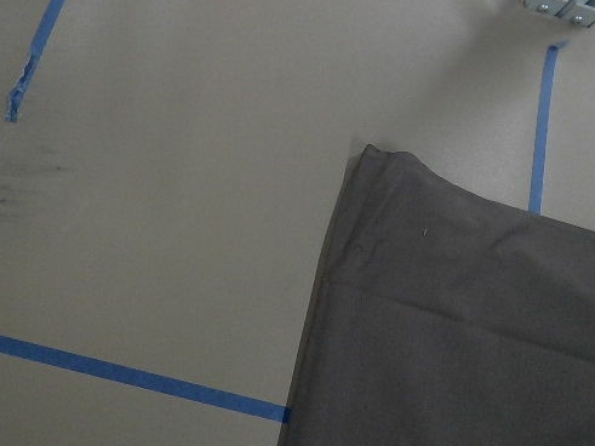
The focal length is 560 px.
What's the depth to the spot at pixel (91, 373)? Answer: I'd estimate 35.9 centimeters.
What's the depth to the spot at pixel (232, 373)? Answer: I'd estimate 37.4 centimeters.
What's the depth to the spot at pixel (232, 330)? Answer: I'd estimate 38.1 centimeters.
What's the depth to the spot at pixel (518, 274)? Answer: I'd estimate 42.9 centimeters.
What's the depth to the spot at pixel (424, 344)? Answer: I'd estimate 40.1 centimeters.
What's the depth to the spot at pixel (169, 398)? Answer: I'd estimate 36.4 centimeters.
